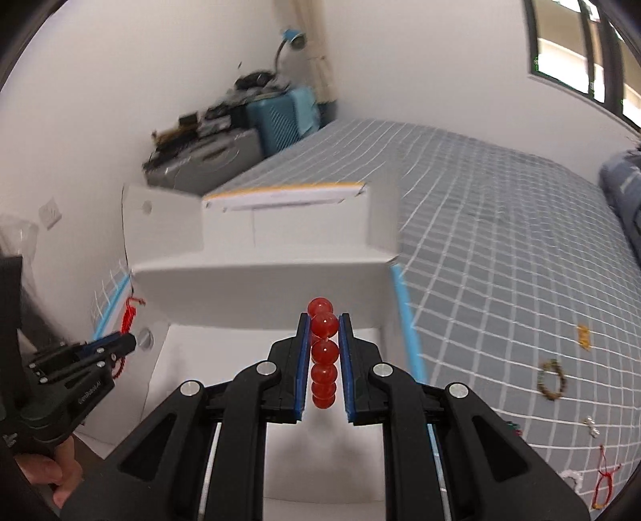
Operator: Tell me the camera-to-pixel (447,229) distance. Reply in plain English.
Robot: Roughly 49 centimetres.
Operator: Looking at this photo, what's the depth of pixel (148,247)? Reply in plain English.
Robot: That's 30 centimetres.
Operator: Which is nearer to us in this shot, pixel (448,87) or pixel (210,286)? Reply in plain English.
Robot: Pretty sure it's pixel (210,286).
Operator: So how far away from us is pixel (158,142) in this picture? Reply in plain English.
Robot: I'd estimate 69 centimetres.
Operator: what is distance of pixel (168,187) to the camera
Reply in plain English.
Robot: Pixel (168,187) sits about 65 centimetres away.
